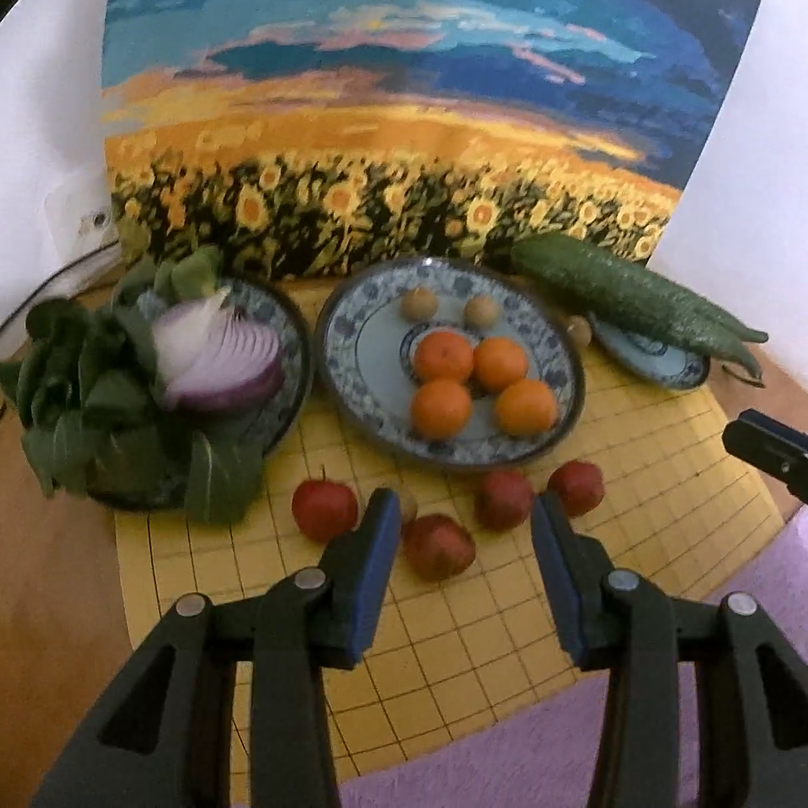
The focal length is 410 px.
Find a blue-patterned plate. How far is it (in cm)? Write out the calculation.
Pixel: (366, 340)
Opposite edges: (320, 317), (580, 411)
Span in pixels = sqrt((580 - 320)^2 + (411 - 317)^2) = 276 px
Physical span ≈ 17.3 cm
Distance = focal length * physical span / span in pixels = 410 * 17.3 / 276 = 25.7 cm
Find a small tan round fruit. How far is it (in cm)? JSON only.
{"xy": [418, 303], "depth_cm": 26.1}
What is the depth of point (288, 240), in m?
0.254
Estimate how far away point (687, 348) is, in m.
0.325
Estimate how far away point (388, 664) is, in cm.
15.6
